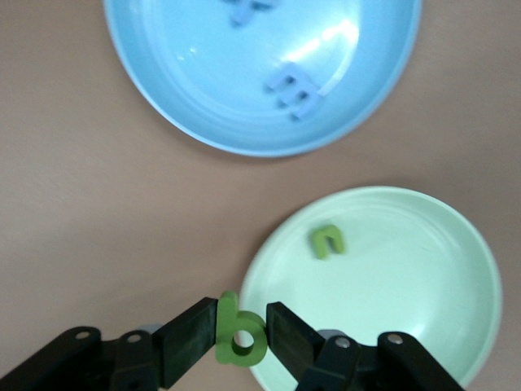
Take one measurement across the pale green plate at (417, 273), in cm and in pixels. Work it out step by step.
Physical span ≈ 19.3 cm
Edge pixels: (274, 232), (501, 310)
Span in pixels = √((501 − 274)² + (310 − 232)²) = 240 px
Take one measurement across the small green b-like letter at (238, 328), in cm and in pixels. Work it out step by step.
Physical span ≈ 2.2 cm
Edge pixels: (216, 328), (264, 328)
Span in pixels = 264 − 216 = 48 px
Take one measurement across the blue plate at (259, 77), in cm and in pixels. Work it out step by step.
Physical span ≈ 18.0 cm
Edge pixels: (131, 78), (397, 78)
Span in pixels = 397 − 131 = 266 px
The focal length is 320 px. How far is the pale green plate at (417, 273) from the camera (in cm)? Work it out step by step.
Depth = focal length × physical span ÷ span in pixels = 320 × 19.3 ÷ 240 = 25.7 cm
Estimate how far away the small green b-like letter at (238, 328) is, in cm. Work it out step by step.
Depth = focal length × physical span ÷ span in pixels = 320 × 2.2 ÷ 48 = 14.7 cm
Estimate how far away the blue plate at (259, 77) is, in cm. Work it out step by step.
Depth = focal length × physical span ÷ span in pixels = 320 × 18.0 ÷ 266 = 21.7 cm
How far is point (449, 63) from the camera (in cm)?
23.5
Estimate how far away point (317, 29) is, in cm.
22.6
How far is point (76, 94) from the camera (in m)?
0.22
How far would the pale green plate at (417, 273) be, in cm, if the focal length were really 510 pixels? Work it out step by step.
Depth = focal length × physical span ÷ span in pixels = 510 × 19.3 ÷ 240 = 41.0 cm
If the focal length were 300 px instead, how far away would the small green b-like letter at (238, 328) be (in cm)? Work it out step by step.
Depth = focal length × physical span ÷ span in pixels = 300 × 2.2 ÷ 48 = 13.8 cm
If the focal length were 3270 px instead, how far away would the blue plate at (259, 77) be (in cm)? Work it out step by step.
Depth = focal length × physical span ÷ span in pixels = 3270 × 18.0 ÷ 266 = 221.3 cm
